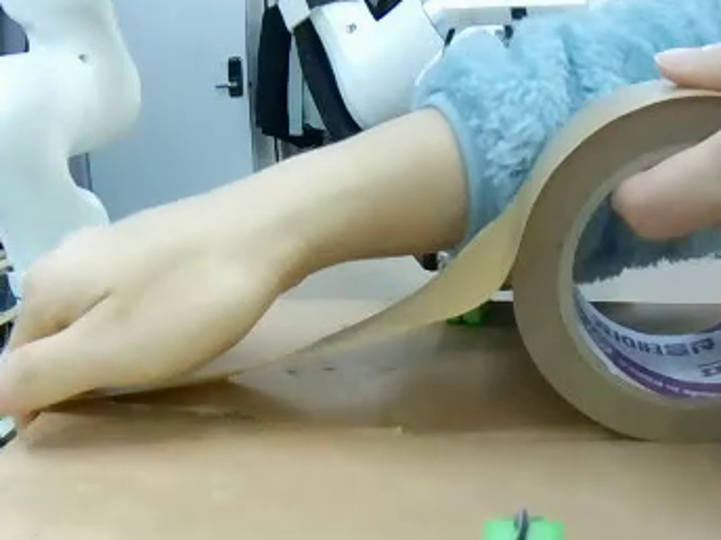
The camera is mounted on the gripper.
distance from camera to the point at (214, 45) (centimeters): 352.2
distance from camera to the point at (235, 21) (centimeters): 347.4
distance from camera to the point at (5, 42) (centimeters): 350.4
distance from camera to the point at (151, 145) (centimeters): 372.2
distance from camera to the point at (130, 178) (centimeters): 379.4
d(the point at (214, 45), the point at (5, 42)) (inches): 44.0
